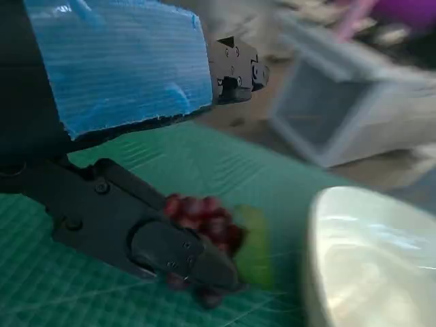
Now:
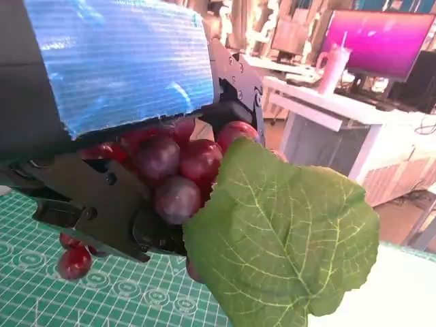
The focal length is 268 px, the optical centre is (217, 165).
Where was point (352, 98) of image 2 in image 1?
[367, 45]
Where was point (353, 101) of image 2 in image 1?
[365, 49]
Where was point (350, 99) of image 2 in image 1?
[362, 47]
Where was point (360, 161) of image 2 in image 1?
[356, 114]
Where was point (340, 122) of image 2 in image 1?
[347, 71]
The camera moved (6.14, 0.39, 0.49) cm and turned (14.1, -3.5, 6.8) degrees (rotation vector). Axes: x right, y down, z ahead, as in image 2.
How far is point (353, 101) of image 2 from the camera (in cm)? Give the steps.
Match in image 1: (365, 49)
Lens distortion: small
Corrected for the turn = (365, 49) rotated by (-14.1, 3.5, -6.8) degrees = (364, 102)
Shift in x = 364 − 353 = 11 px
Pixels from centre = 364 − 217 = 147 px
Depth = (focal length × move right − pixels from centre × move ahead) / shift = (268 × 6.14 − 147 × 0.49) / 11 = (1645.52 − 72.03) / 11 = 1573.49 / 11 = 143.0 cm
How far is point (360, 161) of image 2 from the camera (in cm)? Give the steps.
Match in image 1: (356, 114)
Lens distortion: small
Corrected for the turn = (356, 114) rotated by (-14.1, 3.5, -6.8) degrees = (371, 163)
Shift in x = 371 − 360 = 11 px
Pixels from centre = 371 − 217 = 154 px
Depth = (focal length × move right − pixels from centre × move ahead) / shift = (268 × 6.14 − 154 × 0.49) / 11 = (1645.52 − 75.46) / 11 = 1570.06 / 11 = 142.7 cm
